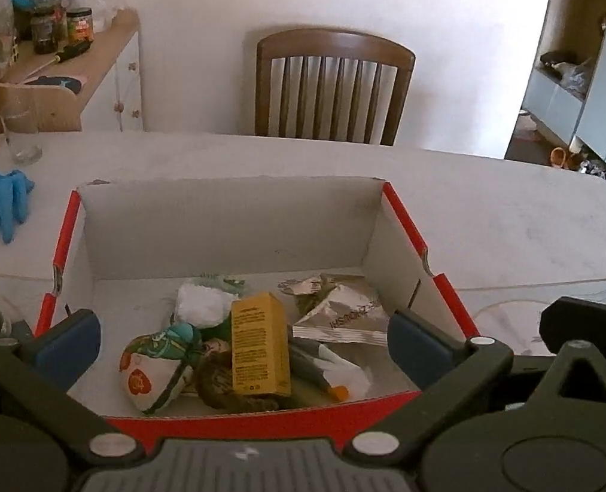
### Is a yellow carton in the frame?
yes

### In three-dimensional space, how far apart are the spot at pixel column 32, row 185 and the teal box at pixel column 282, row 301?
no teal box in this image

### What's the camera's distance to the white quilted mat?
not in this picture

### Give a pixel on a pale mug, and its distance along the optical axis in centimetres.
can't see any pale mug

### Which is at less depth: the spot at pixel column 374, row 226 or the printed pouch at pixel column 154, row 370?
the printed pouch at pixel column 154, row 370

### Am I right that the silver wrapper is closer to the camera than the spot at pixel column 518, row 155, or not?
yes

